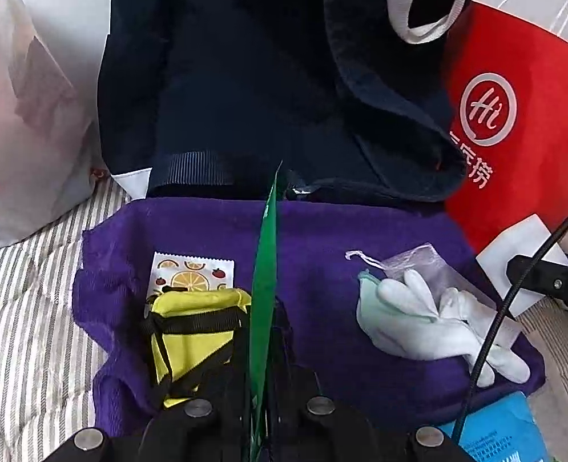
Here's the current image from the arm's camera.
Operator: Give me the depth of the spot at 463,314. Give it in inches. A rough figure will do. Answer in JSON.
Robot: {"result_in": 11}
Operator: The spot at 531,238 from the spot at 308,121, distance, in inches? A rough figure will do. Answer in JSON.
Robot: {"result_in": 10}
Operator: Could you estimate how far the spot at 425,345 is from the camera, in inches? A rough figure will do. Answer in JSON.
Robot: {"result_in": 9}
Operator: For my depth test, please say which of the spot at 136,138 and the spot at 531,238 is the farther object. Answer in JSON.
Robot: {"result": "spot at 136,138"}
